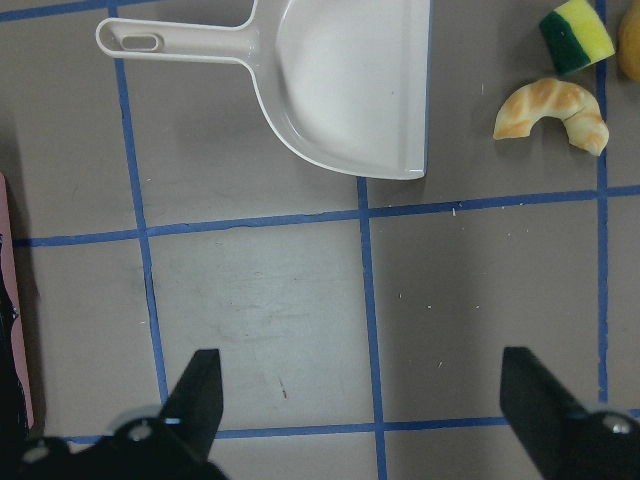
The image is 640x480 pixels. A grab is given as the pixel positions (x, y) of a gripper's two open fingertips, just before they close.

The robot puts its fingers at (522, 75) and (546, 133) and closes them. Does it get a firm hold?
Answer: Yes

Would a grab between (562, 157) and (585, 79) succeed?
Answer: No

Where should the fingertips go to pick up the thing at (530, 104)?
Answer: [[530, 62], [550, 143]]

